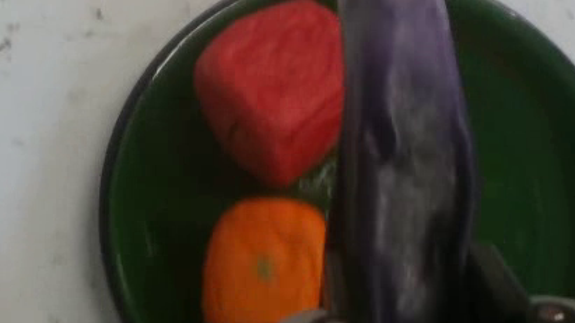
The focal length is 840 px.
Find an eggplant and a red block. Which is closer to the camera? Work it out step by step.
Eggplant: at (399, 234), depth ≈ 16.2 cm
Red block: at (272, 73), depth ≈ 33.2 cm
Depths: 16.2 < 33.2
Answer: eggplant
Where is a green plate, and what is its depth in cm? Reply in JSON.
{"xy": [557, 203], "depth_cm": 37.2}
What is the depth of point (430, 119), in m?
0.169
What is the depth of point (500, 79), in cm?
38.4
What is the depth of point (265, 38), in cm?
33.8
